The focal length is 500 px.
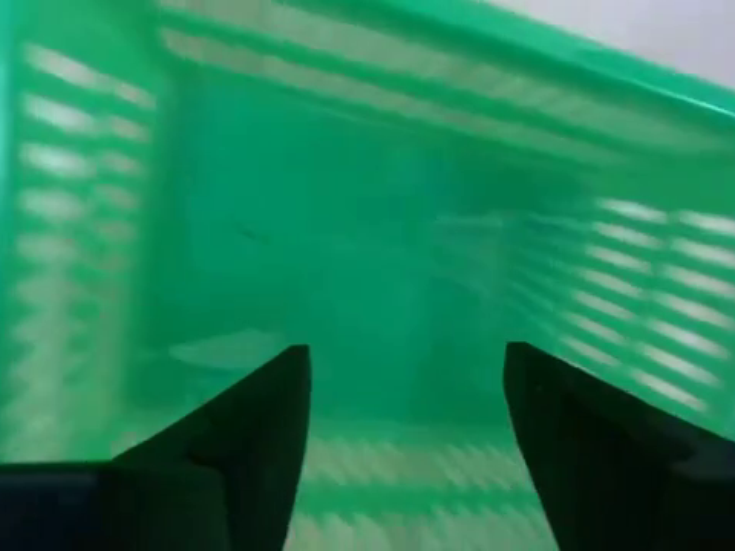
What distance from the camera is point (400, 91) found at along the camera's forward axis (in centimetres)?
13.6

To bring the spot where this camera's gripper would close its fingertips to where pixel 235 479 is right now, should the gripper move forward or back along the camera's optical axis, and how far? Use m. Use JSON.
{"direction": "back", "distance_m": 0.048}

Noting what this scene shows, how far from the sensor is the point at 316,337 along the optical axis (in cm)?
14.6

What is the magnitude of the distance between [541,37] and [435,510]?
15.5 centimetres

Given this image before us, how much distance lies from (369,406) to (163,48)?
0.376 ft

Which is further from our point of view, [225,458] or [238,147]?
[238,147]

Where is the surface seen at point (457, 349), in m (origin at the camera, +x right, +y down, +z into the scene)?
(0.029, 0.024, 0.161)

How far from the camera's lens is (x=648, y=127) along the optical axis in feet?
0.531

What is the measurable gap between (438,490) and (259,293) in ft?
0.312

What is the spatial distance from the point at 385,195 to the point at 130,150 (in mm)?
67

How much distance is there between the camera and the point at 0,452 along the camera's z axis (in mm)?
135

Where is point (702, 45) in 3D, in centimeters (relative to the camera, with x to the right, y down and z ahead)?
(10.8, -7.5, 16.1)

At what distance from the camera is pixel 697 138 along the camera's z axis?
0.550 ft

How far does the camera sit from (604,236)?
167mm

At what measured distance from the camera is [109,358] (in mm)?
138

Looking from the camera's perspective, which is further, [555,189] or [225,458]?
[555,189]

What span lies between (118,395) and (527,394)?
113 millimetres

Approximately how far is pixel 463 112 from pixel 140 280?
10.3 cm

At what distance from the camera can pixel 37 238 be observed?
12.6cm

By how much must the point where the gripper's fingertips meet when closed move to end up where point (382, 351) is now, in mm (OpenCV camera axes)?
(-4, 3, 44)

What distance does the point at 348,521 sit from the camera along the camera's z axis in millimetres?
164

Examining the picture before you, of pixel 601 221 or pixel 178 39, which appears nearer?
pixel 178 39

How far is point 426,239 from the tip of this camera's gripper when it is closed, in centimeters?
5.1

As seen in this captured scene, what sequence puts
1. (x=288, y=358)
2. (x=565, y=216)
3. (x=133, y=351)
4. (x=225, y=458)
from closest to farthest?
(x=225, y=458) → (x=288, y=358) → (x=133, y=351) → (x=565, y=216)

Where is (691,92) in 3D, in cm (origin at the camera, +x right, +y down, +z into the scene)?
(10.5, -5.9, 16.1)

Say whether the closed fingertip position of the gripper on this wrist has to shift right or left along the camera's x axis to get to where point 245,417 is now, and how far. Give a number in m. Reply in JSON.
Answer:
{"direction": "left", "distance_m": 0.026}

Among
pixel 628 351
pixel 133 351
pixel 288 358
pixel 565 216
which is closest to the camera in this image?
pixel 288 358
